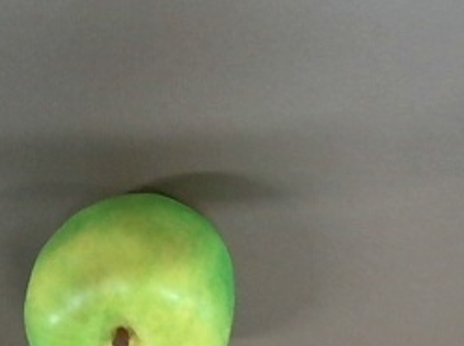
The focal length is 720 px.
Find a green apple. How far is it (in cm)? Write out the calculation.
Location: (129, 302)
Endpoints: (25, 306), (233, 306)
Size in pixels = 233 - 25 = 208 px
Actual size ≈ 7.5 cm
Distance from the camera = focal length · actual size / size in pixels = 720 · 7.5 / 208 = 26.0 cm
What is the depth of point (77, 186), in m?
0.305
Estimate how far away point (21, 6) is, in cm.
28.0
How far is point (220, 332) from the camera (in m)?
0.261
